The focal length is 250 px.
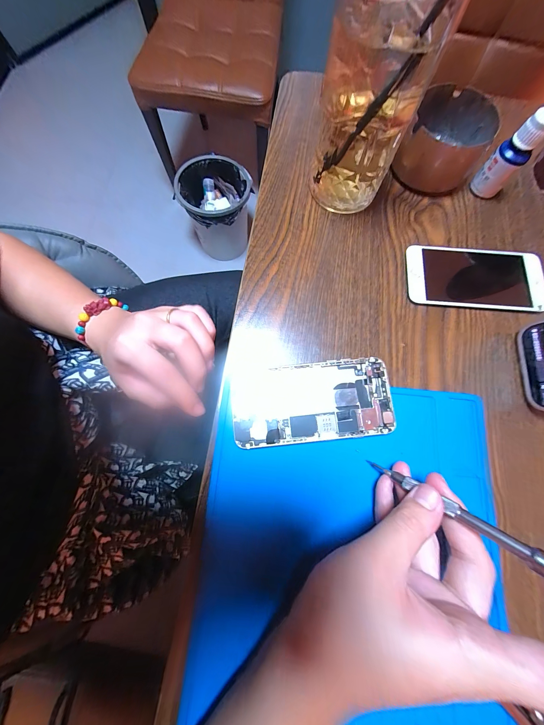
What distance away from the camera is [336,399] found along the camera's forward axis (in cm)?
22.2

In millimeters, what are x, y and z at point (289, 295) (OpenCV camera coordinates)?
(18, -67, 252)

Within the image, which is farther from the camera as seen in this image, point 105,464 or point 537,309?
point 105,464

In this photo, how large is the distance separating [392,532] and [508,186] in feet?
1.264

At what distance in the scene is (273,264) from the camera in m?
0.258

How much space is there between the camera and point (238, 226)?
890 millimetres

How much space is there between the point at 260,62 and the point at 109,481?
1248 millimetres

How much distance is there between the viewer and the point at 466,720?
185 mm

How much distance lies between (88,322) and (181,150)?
1604mm

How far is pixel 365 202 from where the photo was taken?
10.75 inches

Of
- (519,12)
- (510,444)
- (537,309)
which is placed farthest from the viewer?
(519,12)

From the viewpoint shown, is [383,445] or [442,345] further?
[442,345]

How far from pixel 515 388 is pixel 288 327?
0.215 m

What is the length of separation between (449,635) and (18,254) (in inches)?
20.28

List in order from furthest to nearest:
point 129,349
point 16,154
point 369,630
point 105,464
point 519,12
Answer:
1. point 16,154
2. point 519,12
3. point 105,464
4. point 129,349
5. point 369,630

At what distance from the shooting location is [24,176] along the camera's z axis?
1.369 meters

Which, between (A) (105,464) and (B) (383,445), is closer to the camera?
(B) (383,445)

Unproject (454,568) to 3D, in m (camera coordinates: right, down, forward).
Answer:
(0.111, 0.125, 0.154)

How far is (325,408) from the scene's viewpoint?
218mm

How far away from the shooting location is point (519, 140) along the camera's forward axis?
238 millimetres

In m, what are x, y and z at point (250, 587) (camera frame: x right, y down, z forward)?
(-0.016, 0.170, 0.192)

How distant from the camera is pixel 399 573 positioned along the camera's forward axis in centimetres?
13.7

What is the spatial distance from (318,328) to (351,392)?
0.222 feet
